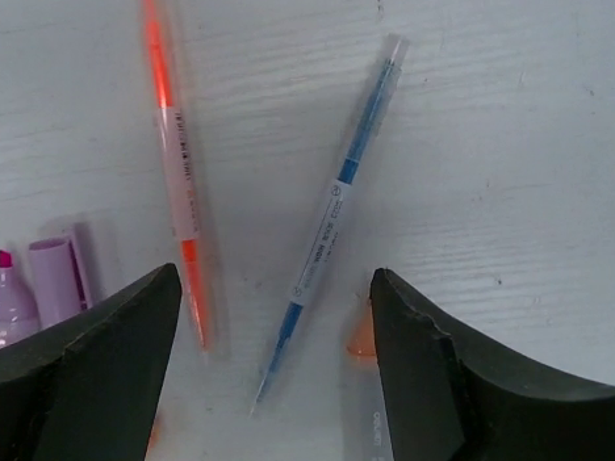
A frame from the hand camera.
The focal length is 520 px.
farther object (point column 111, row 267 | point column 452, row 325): Point column 111, row 267
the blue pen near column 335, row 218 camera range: 0.193m
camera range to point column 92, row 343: 0.090m
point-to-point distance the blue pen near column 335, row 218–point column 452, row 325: 0.095m
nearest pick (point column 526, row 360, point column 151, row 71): Point column 526, row 360
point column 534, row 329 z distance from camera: 0.200m
